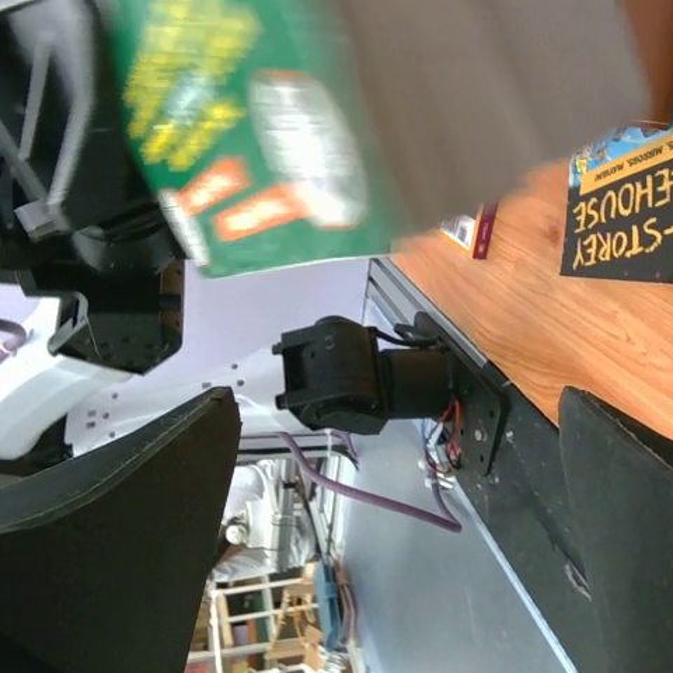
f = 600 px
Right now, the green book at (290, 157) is 76 mm from the gripper tips.
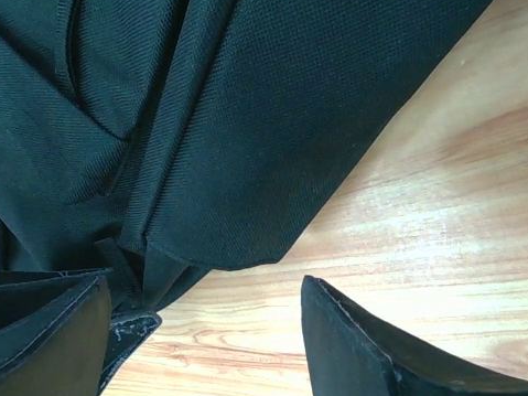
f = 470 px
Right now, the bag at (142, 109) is 64 mm from the gripper tips.
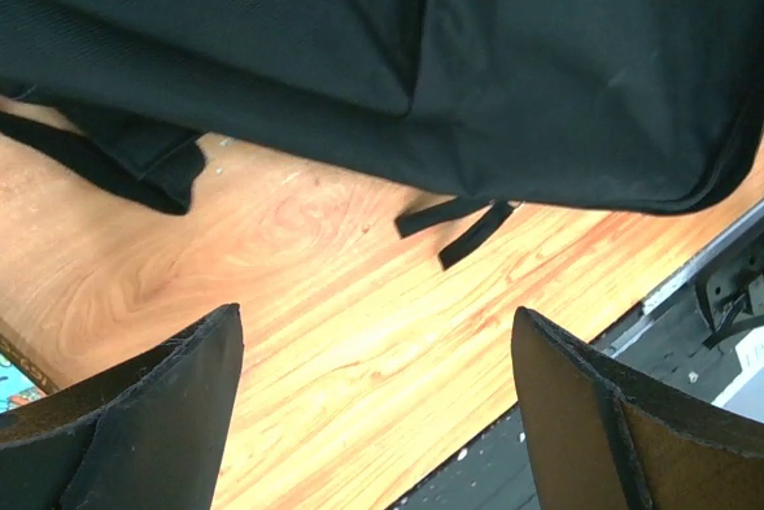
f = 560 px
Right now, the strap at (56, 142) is 142 mm from the gripper tips.
